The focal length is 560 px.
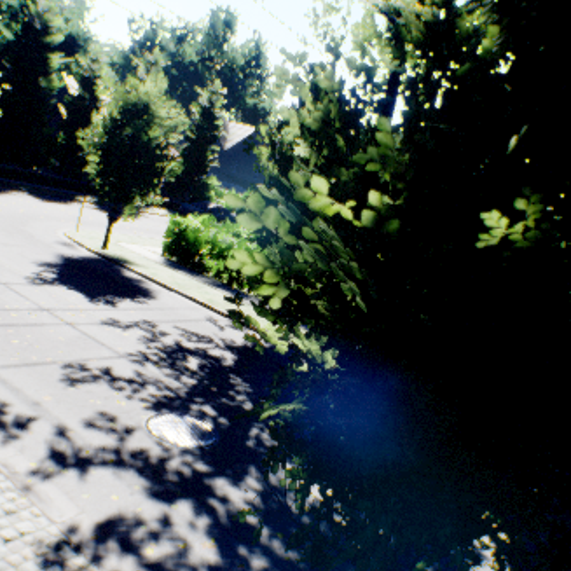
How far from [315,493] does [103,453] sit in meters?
3.00

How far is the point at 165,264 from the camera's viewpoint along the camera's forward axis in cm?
2134

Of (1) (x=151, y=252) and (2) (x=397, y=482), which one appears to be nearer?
(2) (x=397, y=482)

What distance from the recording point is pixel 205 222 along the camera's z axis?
2351 cm

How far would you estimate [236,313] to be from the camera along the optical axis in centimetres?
396

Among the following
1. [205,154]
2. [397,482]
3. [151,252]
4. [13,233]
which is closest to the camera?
[397,482]

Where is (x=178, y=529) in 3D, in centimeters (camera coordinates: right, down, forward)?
(-121, 279, 633)

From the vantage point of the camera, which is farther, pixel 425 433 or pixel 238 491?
pixel 238 491

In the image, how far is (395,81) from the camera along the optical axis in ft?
66.4

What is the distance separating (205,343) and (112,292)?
3.74 meters

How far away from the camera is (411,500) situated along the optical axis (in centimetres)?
296

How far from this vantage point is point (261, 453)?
872cm

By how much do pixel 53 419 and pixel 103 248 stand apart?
13.5 m

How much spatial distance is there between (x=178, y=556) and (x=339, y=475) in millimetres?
3768

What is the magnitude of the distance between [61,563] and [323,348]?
3748mm

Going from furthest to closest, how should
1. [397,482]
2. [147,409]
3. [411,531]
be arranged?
[147,409] → [411,531] → [397,482]

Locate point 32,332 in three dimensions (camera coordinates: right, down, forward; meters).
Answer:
(-4.92, 0.93, 10.96)

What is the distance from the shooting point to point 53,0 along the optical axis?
3345cm

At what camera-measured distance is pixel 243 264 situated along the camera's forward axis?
8.78 feet

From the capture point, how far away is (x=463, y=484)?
96.4 inches

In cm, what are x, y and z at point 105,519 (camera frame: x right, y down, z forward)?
(-198, 259, 616)

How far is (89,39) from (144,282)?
2838cm
